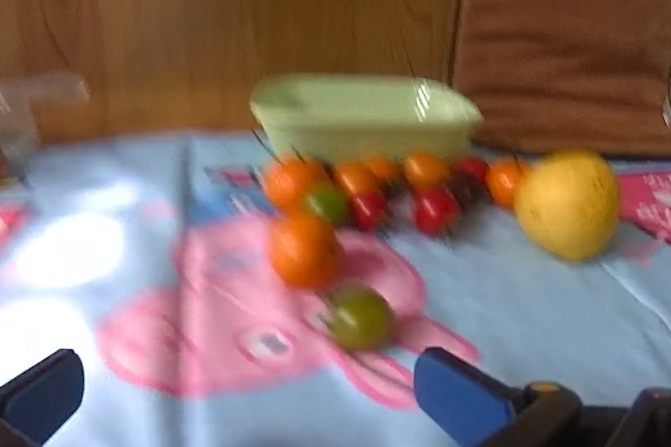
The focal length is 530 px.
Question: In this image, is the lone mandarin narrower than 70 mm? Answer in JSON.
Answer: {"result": true}

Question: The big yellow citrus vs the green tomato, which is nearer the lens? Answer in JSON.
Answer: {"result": "green tomato"}

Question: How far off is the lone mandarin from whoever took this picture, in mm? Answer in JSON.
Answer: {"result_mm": 248}

